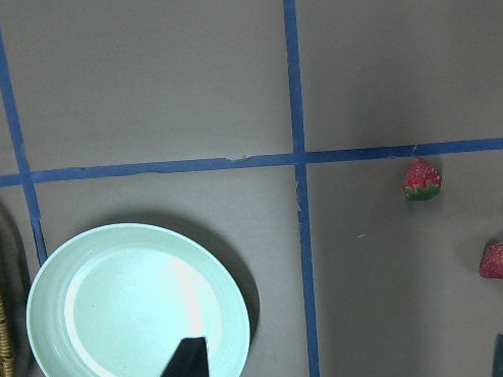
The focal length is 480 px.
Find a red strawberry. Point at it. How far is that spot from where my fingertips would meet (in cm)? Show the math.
Where the fingertips would meet: at (350, 349), depth ~ 15.9 cm
Red strawberry: at (422, 183), depth ~ 38.6 cm
Forward = object depth - fingertip depth = 38.6 - 15.9 = 22.7 cm
Right of the fingertips ~ 7.5 cm
Down from the fingertips ~ -7.9 cm
Straight-line distance = sqrt(forward**2 + right**2 + down**2) = sqrt(22.7**2 + 7.5**2 + (-7.9)**2) = 25.2 cm
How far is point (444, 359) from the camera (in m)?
0.46
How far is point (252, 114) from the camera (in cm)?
39.9
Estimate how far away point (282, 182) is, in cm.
41.4
